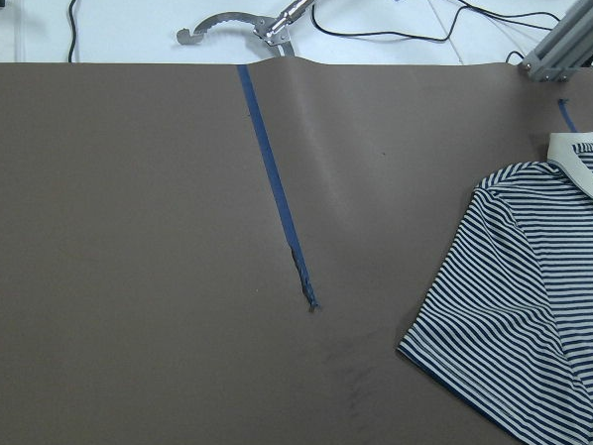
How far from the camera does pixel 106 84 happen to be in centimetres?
40.4

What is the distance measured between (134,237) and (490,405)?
0.31m

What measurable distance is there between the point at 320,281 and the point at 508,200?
23.0 cm

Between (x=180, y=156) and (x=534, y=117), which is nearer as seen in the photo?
(x=180, y=156)

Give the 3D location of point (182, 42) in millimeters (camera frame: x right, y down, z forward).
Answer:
(-142, -226, 578)

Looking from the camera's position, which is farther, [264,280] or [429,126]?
[429,126]

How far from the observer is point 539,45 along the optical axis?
1.836ft

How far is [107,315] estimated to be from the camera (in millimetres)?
318

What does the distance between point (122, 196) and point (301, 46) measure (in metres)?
0.40

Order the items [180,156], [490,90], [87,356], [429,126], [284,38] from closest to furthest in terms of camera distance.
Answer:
[87,356] → [180,156] → [429,126] → [490,90] → [284,38]

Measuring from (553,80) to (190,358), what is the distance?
56.0 cm

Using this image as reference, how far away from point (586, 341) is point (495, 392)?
0.12 meters

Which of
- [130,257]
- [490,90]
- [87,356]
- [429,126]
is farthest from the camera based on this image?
[490,90]

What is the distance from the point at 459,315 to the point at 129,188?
0.961 ft

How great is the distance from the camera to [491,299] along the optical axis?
1.362 feet

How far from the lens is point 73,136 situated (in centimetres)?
37.3

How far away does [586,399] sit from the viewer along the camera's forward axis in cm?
37.7

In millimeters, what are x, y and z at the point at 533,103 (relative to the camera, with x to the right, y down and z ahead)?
(290, -145, 568)

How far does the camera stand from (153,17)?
23.47 inches

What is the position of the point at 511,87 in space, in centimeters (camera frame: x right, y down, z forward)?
(26.2, -16.5, 56.8)

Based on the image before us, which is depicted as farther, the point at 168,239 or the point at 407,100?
the point at 407,100

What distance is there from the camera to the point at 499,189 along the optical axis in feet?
1.55

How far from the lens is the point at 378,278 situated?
15.51 inches
